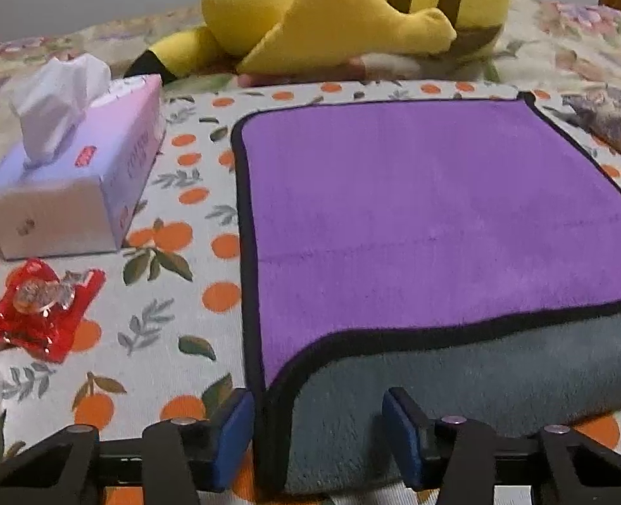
[INFO] range to the spot at pixel [570, 51] (cm): 66.1
[INFO] the spot at pixel [442, 210] camera depth (cm): 29.8
[INFO] the spot at pixel [114, 185] depth from viewpoint (cm): 26.5
[INFO] Euclidean distance the spot at pixel [570, 51] to the spot at pixel [449, 139] (cm): 50.2
[INFO] the spot at pixel [325, 198] distance to camera (cm): 30.7
[INFO] camera depth of the spot at pixel [131, 412] (cm): 19.5
[INFO] farther from viewpoint the spot at pixel [449, 139] vs the spot at pixel [19, 64]: spot at pixel [19, 64]
